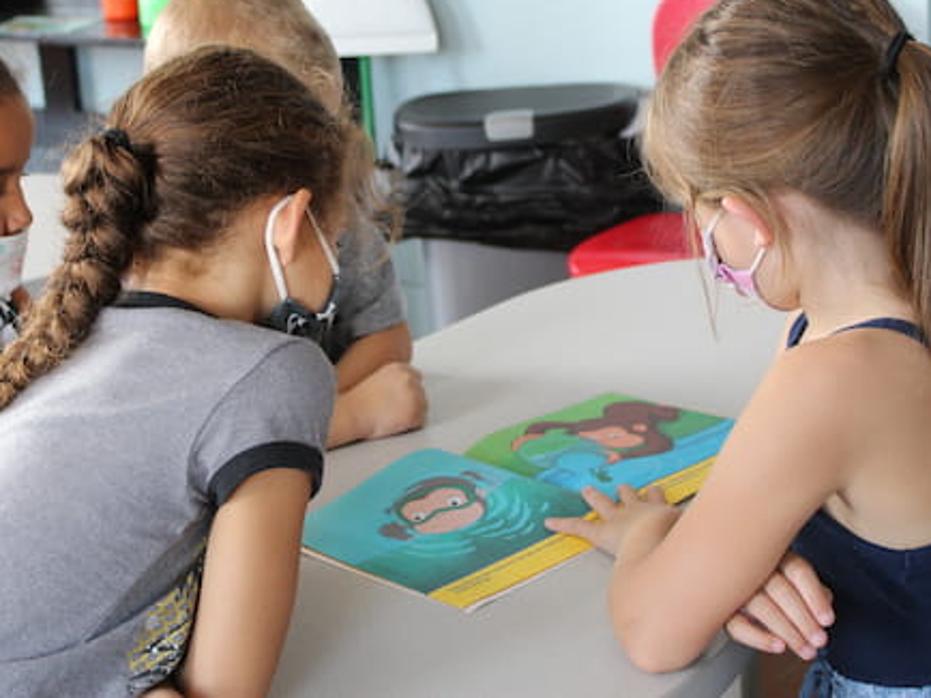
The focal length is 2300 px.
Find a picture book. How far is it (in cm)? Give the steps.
Position in the image: (509, 497)
Edges: (316, 557), (728, 419)
Apparent span = √((728 − 316)² + (557 − 419)²) = 434 px
Actual span ≈ 36.5 cm
Depth = focal length × actual span / apparent span = 2300 × 36.5 / 434 = 193.4 cm
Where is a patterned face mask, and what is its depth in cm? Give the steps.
Position in the image: (292, 308)
Edges: (286, 198), (312, 340)
Apparent span = √((312 − 286)² + (340 − 198)²) = 144 px
Actual span ≈ 11.6 cm
Depth = focal length × actual span / apparent span = 2300 × 11.6 / 144 = 185.3 cm
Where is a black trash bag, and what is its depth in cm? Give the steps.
Position in the image: (522, 192)
Edges: (395, 196), (653, 187)
Apparent span = √((653 − 395)² + (196 − 187)²) = 258 px
Actual span ≈ 38.3 cm
Depth = focal length × actual span / apparent span = 2300 × 38.3 / 258 = 341.4 cm
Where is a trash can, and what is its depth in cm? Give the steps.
Position in the image: (513, 183)
Edges: (404, 237), (636, 117)
Apparent span = √((636 − 404)² + (237 − 117)²) = 261 px
Actual span ≈ 39.0 cm
Depth = focal length × actual span / apparent span = 2300 × 39.0 / 261 = 343.7 cm
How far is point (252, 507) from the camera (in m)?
1.661
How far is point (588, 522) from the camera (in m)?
1.857
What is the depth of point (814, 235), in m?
1.777
